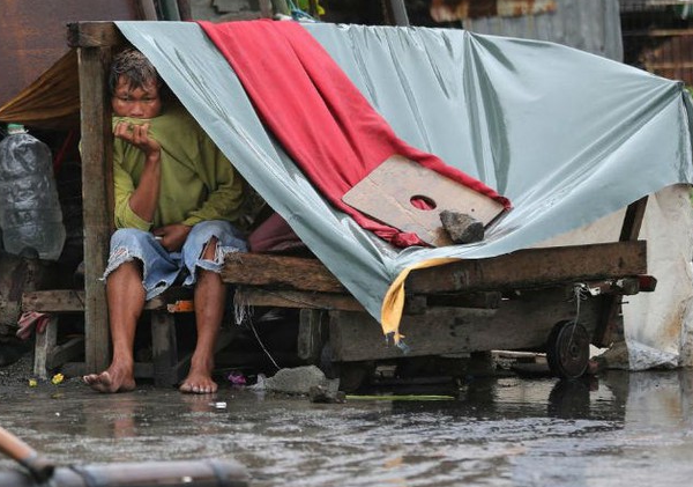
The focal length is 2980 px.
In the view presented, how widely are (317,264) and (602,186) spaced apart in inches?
78.8

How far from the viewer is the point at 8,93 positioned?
54.4ft

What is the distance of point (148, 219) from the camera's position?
14.4m

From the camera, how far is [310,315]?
13.6 m

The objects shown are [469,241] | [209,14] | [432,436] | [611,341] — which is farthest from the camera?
[209,14]

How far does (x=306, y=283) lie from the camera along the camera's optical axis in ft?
44.2

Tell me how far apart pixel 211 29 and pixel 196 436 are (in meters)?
4.25

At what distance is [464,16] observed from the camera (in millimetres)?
27669

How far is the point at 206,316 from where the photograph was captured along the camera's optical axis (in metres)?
14.2

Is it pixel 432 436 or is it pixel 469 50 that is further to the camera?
pixel 469 50

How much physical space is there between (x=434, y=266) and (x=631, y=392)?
2111 mm

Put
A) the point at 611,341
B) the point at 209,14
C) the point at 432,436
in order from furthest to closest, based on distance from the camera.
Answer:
the point at 209,14
the point at 611,341
the point at 432,436

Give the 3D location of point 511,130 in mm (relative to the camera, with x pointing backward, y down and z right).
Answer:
(-15969, -606, 882)

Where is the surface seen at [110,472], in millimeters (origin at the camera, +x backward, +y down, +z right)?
(-6504, 499, -515)

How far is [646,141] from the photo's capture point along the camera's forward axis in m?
15.7

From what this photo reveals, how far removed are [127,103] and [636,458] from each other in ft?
15.9

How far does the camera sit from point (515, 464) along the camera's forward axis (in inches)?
386

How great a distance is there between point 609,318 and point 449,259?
3.53 meters

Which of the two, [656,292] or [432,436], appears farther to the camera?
[656,292]

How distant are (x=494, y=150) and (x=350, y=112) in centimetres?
115

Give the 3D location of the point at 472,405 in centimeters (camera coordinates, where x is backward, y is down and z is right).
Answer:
(-1334, 72, 57)

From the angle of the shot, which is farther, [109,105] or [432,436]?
[109,105]

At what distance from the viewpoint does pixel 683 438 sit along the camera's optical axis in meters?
11.3
